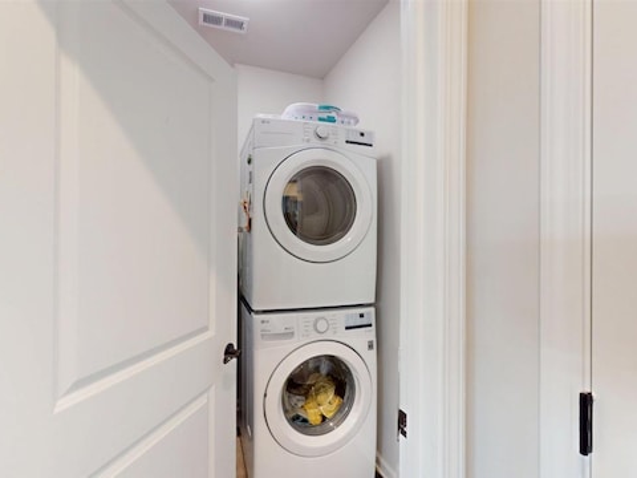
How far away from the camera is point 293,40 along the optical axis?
217cm

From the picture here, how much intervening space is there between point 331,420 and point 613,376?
4.79 ft

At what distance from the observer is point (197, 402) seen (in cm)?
101

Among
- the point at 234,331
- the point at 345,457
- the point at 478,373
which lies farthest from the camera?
the point at 345,457

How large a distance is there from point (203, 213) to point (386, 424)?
1470 mm

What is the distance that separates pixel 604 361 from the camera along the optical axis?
1.60 feet

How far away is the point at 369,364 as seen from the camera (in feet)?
5.54

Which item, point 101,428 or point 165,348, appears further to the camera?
point 165,348

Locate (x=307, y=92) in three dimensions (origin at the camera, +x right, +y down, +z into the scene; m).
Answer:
(-0.10, -1.18, 2.71)

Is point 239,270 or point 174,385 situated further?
point 239,270

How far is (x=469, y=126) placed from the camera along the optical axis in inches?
26.8

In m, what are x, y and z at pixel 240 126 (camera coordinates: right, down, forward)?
(-0.59, -0.84, 2.49)

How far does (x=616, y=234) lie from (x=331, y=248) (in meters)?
1.20

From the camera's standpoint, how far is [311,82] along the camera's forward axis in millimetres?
2711

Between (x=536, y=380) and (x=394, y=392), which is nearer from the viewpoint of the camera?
(x=536, y=380)

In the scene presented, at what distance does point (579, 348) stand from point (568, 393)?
0.23ft

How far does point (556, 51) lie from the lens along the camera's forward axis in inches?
20.8

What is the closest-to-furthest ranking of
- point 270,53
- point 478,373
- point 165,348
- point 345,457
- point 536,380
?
point 536,380
point 478,373
point 165,348
point 345,457
point 270,53

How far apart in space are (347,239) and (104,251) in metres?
1.13

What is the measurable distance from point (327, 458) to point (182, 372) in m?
1.00

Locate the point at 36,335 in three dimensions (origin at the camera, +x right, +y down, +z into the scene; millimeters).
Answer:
(-490, 167, 561)

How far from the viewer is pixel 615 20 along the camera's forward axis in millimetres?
476

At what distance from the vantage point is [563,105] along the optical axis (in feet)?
1.71
